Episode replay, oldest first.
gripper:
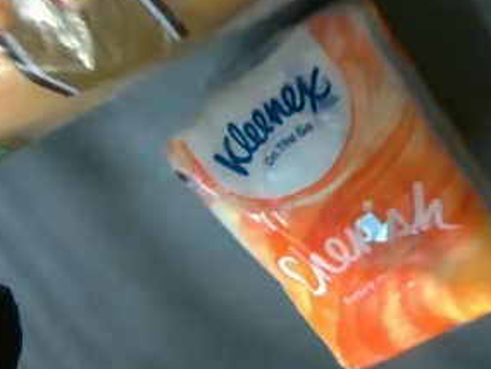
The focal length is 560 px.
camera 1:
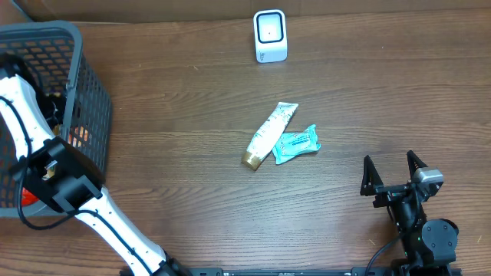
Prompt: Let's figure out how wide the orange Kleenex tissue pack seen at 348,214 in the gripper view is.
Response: 51 millimeters

